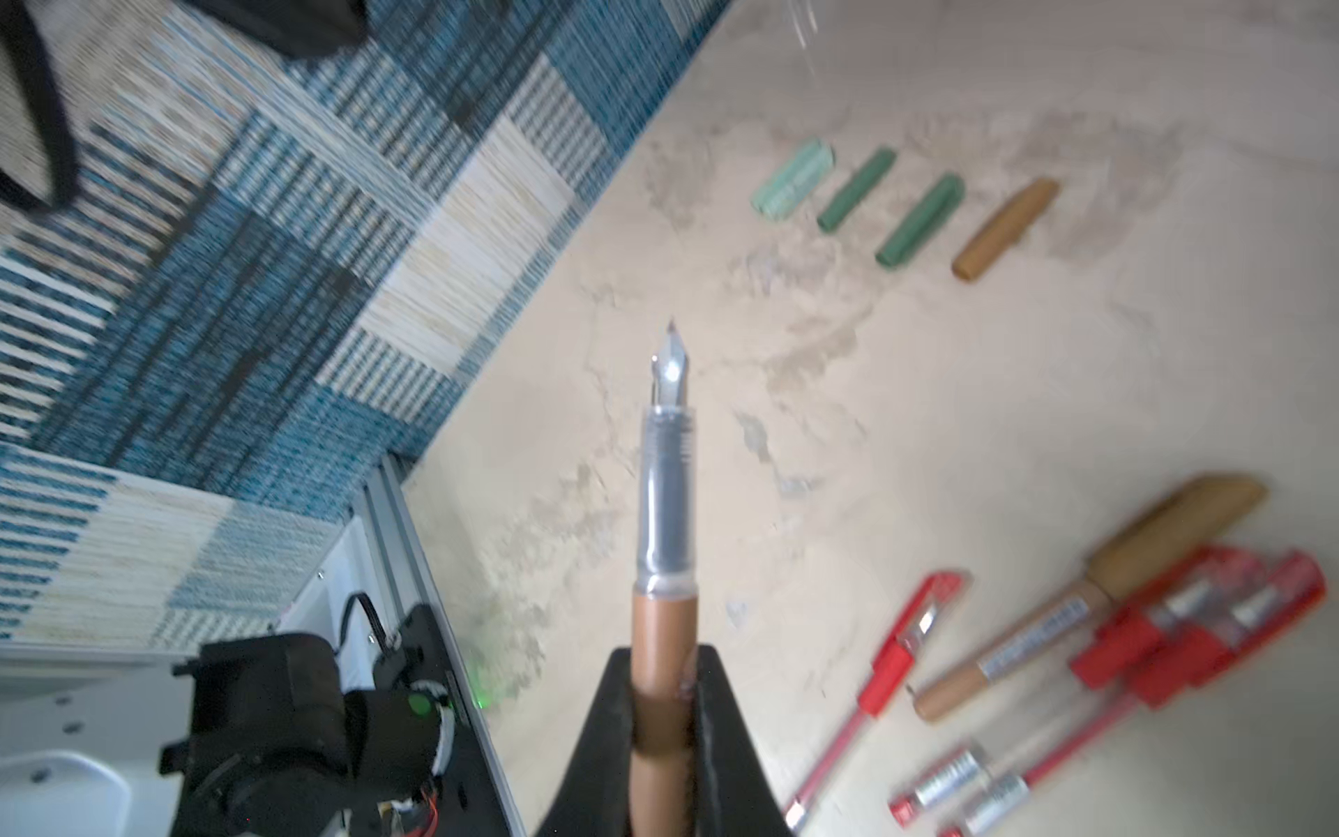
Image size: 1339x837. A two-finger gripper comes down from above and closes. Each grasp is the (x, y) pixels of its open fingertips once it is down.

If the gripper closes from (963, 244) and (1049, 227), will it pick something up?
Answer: No

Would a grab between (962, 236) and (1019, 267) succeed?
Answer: Yes

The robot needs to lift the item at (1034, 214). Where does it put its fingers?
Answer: [[972, 224], [1039, 249]]

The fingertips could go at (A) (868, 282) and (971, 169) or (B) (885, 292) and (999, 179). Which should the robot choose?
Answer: A

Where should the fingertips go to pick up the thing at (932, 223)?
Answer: [[896, 218], [951, 239]]

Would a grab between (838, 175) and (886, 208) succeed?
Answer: Yes

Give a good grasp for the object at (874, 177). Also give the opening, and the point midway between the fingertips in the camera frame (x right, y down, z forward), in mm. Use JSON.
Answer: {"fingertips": [[810, 242], [907, 144]], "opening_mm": 80, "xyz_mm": [129, -134, 310]}

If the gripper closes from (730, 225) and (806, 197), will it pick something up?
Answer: No

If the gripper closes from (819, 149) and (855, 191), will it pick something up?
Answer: No

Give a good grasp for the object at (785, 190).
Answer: [[762, 177], [816, 209]]

